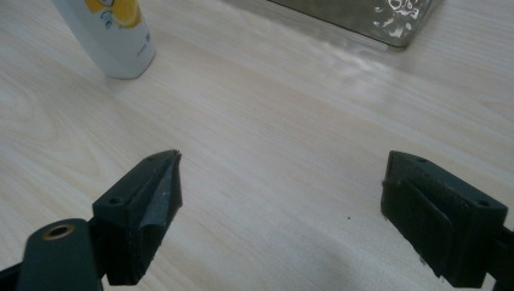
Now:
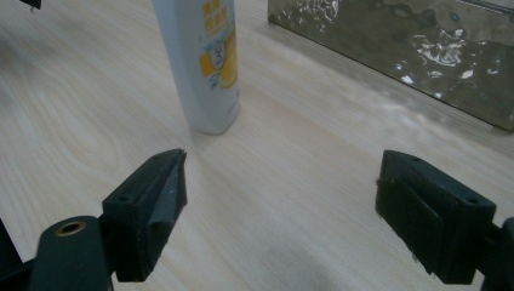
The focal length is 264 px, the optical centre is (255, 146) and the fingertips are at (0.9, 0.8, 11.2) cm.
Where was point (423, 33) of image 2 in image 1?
out of view
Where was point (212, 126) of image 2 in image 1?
[125, 71]
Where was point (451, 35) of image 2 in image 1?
out of view
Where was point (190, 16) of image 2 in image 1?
out of view
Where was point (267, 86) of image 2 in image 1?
[183, 32]
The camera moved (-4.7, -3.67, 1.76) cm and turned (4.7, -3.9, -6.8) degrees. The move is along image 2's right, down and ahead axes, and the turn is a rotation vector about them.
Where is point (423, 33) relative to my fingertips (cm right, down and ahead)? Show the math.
Same point in image 1: out of view, so can't triangulate
Estimated depth: about 19.7 cm
Right of the camera: about 12.7 cm
Down from the camera: about -8.5 cm
From the fingertips = (right, down, depth) - fingertips = (12.7, -8.5, 19.7) - (0.9, 0.8, 11.2) = (11.8, -9.3, 8.5) cm
Between the fingers? no
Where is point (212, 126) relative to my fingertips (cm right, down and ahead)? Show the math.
Same point in image 1: (125, 71)
Lens distortion: small
With the camera's turn undone = (125, 71) rotated by (-4.7, 3.9, 6.8) degrees = (157, 83)
Disparity in x = 157 - 212 = -55 px
Pixels from centre = 157 - 255 = -98 px
Depth = (focal length * move right - pixels from centre * move ahead) / disparity = (264 * (-4.7) - (-98) * 1.76) / (-55) = (-1240.8 - (-172.48)) / (-55) = -1068.32 / (-55) = 19.4 cm
Right of the camera = (x - centre x) * depth / focal length = (212 - 255) * 19.4 / 264 = -3.2 cm
Down from the camera = (y - centre y) * depth / focal length = (126 - 146) * 19.4 / 264 = -1.5 cm
From the fingertips = (right, down, depth) - fingertips = (-3.2, -1.5, 19.4) - (0.9, 0.8, 11.2) = (-4.1, -2.3, 8.2) cm
Between the fingers? no
